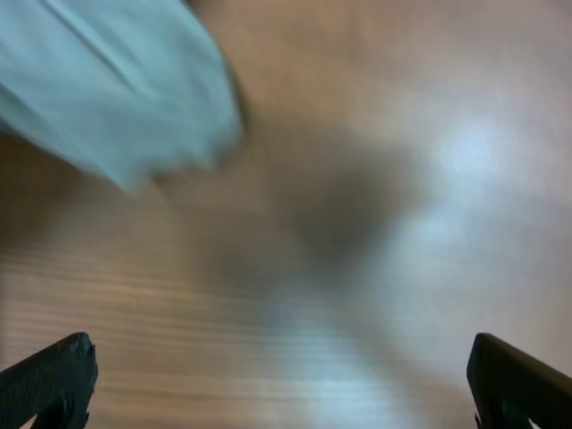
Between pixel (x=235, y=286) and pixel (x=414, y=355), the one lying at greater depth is pixel (x=414, y=355).
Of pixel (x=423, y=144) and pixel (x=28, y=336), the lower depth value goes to pixel (x=28, y=336).
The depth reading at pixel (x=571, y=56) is 13.4 inches.
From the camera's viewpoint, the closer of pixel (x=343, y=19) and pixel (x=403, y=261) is pixel (x=343, y=19).
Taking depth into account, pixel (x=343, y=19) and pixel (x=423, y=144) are 4.6 inches apart.
